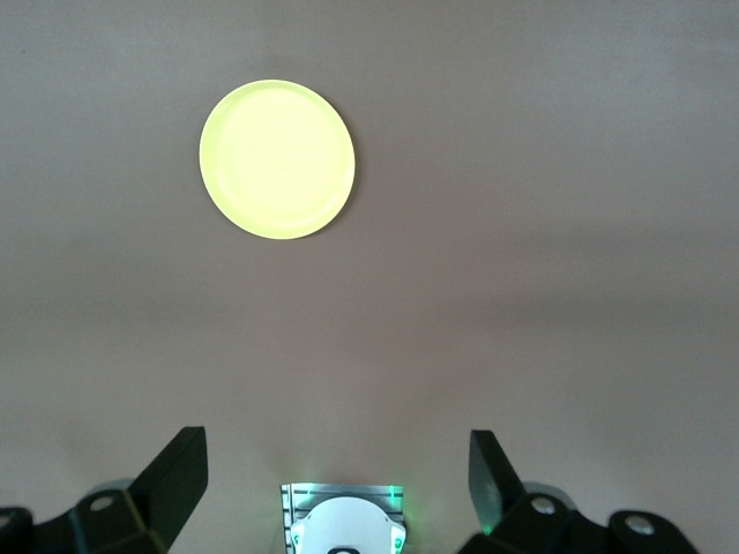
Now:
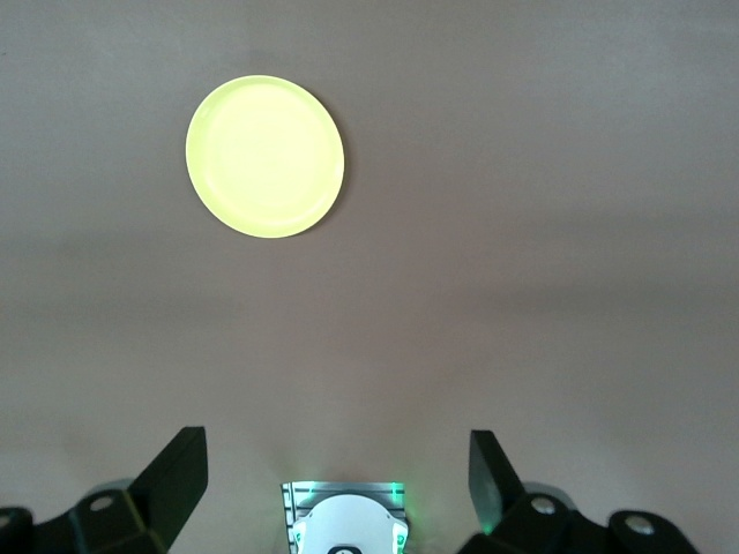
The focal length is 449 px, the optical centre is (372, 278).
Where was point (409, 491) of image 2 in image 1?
[407, 494]
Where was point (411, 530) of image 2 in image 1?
[409, 534]
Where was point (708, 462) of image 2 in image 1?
[702, 469]
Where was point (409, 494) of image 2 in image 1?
[407, 497]
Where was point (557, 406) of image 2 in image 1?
[556, 412]
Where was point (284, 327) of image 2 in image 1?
[289, 328]
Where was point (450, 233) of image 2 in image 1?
[456, 239]
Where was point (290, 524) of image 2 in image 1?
[288, 526]
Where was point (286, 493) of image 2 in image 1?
[285, 494]
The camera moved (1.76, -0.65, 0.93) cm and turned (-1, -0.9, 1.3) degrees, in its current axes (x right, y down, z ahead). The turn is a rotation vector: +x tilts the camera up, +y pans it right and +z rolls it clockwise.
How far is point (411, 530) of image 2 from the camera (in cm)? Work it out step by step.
Match in image 1: (409, 534)
Lens distortion: small
Corrected for the turn = (409, 534) rotated by (1, 0.9, -1.3) degrees = (421, 523)
Parallax in x = 421 - 411 = 10 px
Pixels from centre = 421 - 372 = 49 px
Depth = (focal length * move right - pixels from centre * move ahead) / parallax = (449 * 1.76 - 49 * 0.93) / 10 = (790.24 - 45.57) / 10 = 744.67 / 10 = 74.5 cm
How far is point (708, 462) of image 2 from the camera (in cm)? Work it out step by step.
Match in image 1: (702, 469)
Lens distortion: small
Corrected for the turn = (702, 469) rotated by (1, 0.9, -1.3) degrees = (715, 454)
Parallax in y = 454 - 462 = -8 px, too small to triangulate
Depth by eye ≈ 67.2 cm
